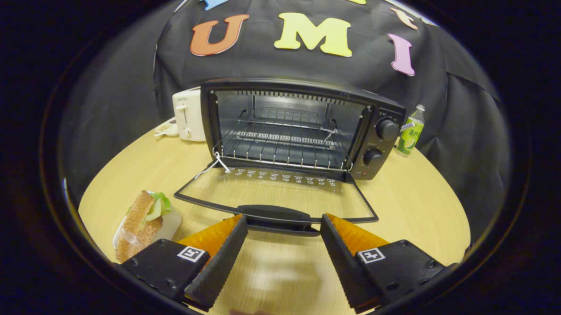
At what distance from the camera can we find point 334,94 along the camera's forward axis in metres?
0.178

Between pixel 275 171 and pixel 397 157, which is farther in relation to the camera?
pixel 397 157

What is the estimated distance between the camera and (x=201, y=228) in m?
0.168

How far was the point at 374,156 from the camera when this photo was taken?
8.41 inches

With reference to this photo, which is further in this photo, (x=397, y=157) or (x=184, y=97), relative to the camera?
(x=397, y=157)

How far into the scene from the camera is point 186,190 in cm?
22.2

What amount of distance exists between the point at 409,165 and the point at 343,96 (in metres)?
0.335

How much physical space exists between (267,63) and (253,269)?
0.710 metres

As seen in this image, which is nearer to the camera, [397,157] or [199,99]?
[199,99]

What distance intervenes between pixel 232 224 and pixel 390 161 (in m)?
0.401

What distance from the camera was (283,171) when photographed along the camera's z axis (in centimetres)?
28.0

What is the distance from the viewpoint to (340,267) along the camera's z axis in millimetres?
70

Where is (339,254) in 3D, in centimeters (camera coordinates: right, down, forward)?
(3.9, 7.5, 7.8)

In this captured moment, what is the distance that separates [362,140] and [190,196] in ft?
0.954

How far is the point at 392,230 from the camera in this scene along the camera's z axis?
0.542 ft

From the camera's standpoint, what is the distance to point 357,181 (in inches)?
10.41

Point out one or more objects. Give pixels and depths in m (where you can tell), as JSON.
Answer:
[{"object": "sandwich", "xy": [140, 221]}, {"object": "small white plate", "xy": [169, 226], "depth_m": 0.144}, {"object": "small dish", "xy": [167, 127], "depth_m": 0.417}, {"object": "black toaster oven", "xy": [306, 127]}, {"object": "round wooden table", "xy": [420, 206]}, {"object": "green-labelled bottle", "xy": [410, 132], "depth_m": 0.323}]

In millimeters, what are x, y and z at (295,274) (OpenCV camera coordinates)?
(15, 150, 124)
